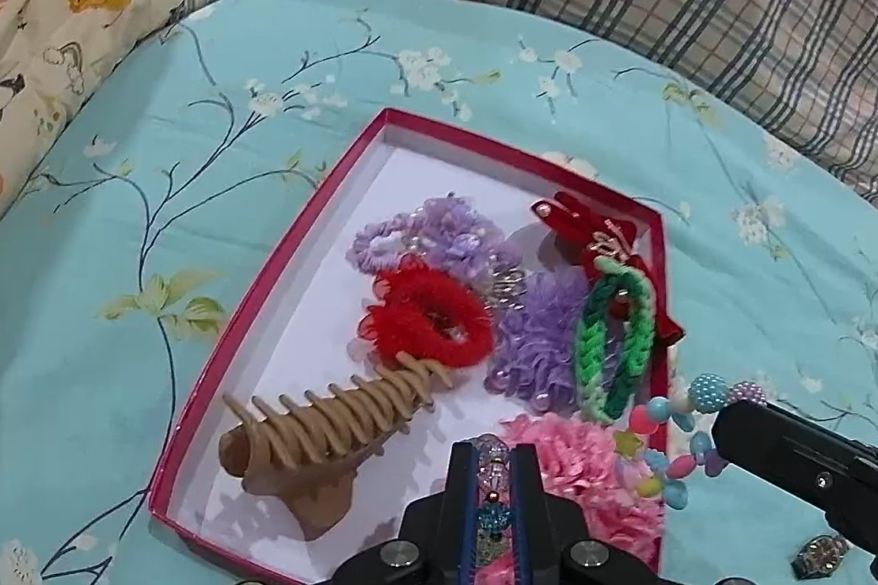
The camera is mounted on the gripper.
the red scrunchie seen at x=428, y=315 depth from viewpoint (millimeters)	235
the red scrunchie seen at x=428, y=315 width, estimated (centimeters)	5.9
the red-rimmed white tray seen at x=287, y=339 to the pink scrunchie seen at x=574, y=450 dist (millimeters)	145
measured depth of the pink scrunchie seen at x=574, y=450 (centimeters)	20.4
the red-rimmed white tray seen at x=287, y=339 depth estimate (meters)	0.226
